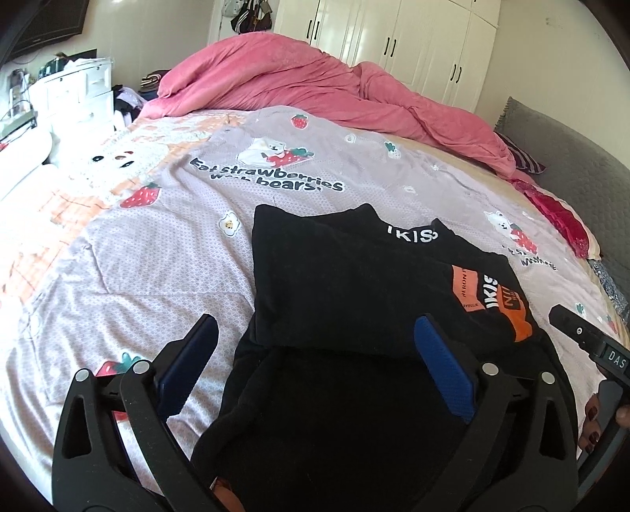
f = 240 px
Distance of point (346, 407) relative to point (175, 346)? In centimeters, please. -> 12.3
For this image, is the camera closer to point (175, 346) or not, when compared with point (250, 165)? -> yes
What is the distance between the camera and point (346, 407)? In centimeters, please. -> 14.2
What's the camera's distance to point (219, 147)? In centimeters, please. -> 43.9
